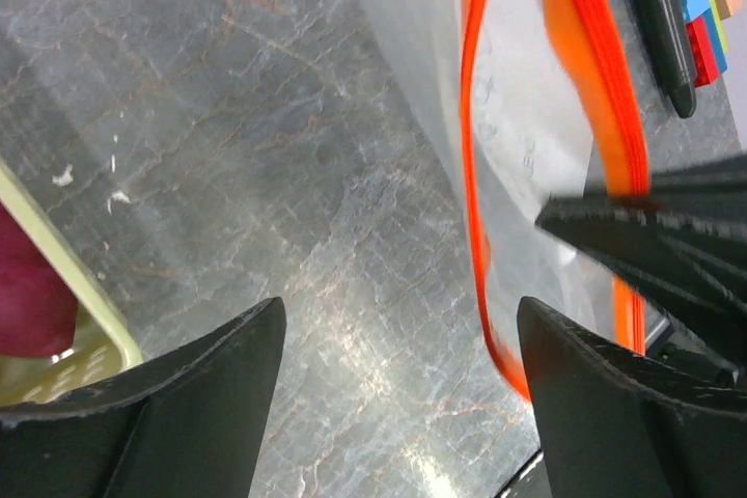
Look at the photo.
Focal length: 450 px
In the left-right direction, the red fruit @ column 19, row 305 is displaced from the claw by 15.2 cm left.
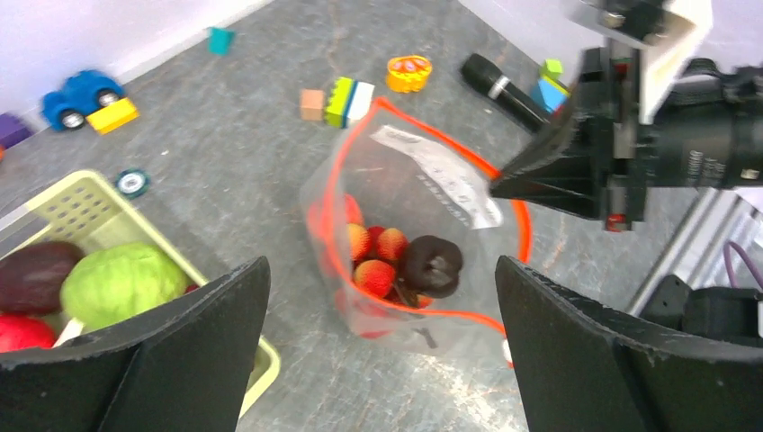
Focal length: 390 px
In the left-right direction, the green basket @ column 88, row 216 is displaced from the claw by 33.2 cm left.
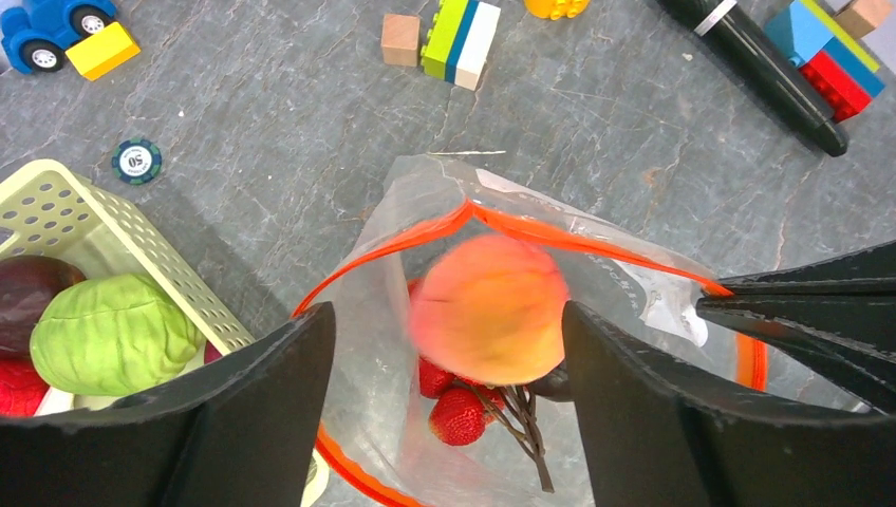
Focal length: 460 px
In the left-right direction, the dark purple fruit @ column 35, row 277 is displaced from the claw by 29.4 cm left.
